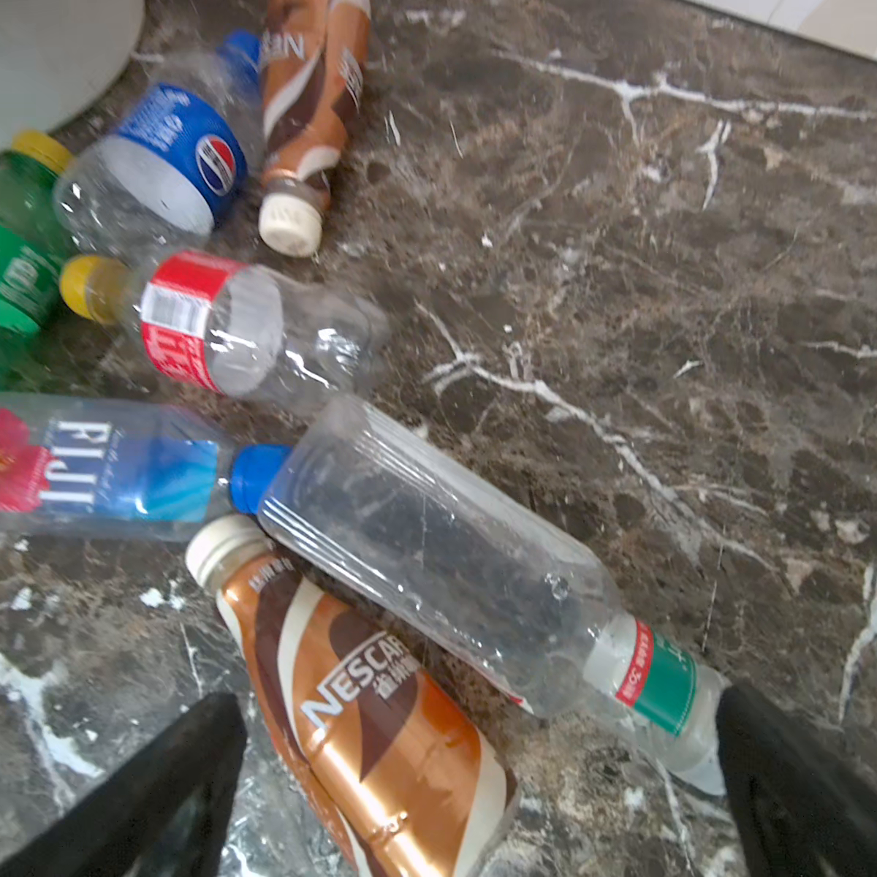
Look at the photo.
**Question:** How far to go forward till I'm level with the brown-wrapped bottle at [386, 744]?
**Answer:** roughly 4.3 cm

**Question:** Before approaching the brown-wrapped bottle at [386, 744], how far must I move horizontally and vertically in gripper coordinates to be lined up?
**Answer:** 3.0 cm left and 7.6 cm down

